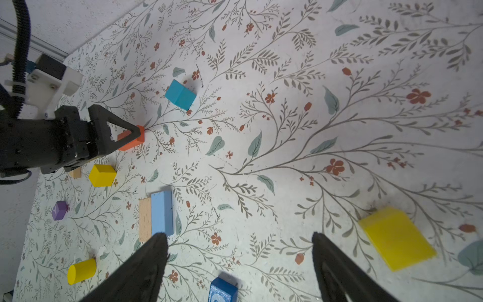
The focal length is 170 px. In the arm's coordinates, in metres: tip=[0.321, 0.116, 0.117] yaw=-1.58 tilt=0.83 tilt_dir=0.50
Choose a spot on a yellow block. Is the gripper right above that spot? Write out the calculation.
Yellow block: pixel (401, 244)
Spot straight below the gripper: (282, 216)
Error right in the image ≈ 0.090 m
Error up in the image ≈ -0.009 m
Image right, in the arm's axes = (cos(yaw), sin(yaw)) = (cos(-1.58), sin(-1.58)) = (-0.009, -1.000)
Image up, in the arm's axes = (-sin(yaw), cos(yaw)) = (1.000, -0.009)
Move = error right × image right + error up × image up = 0.090 × (-0.009, -1.000) + (-0.009) × (1.000, -0.009) = (-0.010, -0.090) m
New position = tip + move = (0.321, 0.116) + (-0.010, -0.090) = (0.311, 0.026) m
Length of the move = √((-0.010)² + (-0.090)²) = 0.091 m
Lined up (within 0.02 m)? 0.091 ≥ 0.02, so no
